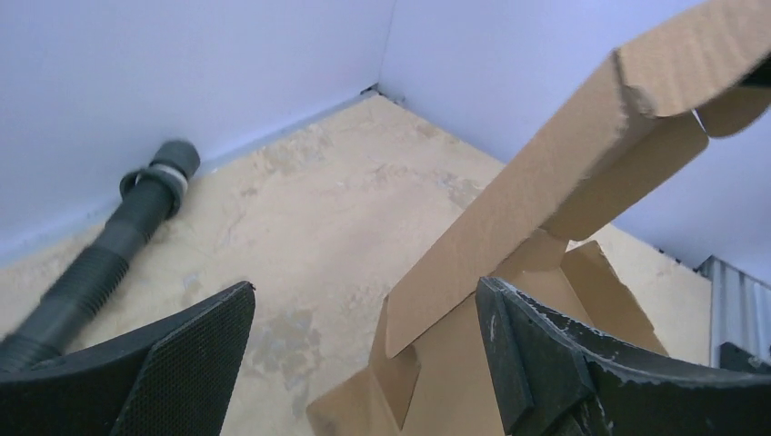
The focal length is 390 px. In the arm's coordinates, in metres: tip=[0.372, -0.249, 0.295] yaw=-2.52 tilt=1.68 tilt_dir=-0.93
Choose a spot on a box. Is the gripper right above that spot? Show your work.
Box: at (625, 132)
Going straight down, the gripper lands: below the picture
Offset right in the picture ~ 0.076 m
Offset up in the picture ~ 0.022 m
Picture right, in the arm's axes = (cos(yaw), sin(yaw)) = (cos(-2.52), sin(-2.52)) = (-0.813, -0.582)
Picture up, in the arm's axes = (-sin(yaw), cos(yaw)) = (0.582, -0.813)
Move = offset right * picture right + offset up * picture up = 0.076 * (-0.813, -0.582) + 0.022 * (0.582, -0.813) = (-0.049, -0.062) m
Goal = tip + move = (0.372, -0.249) + (-0.049, -0.062) = (0.323, -0.311) m
Length of the move = sqrt((-0.049)**2 + (-0.062)**2) = 0.079 m
Lined up (within 0.02 m)? 0.079 >= 0.02, so no
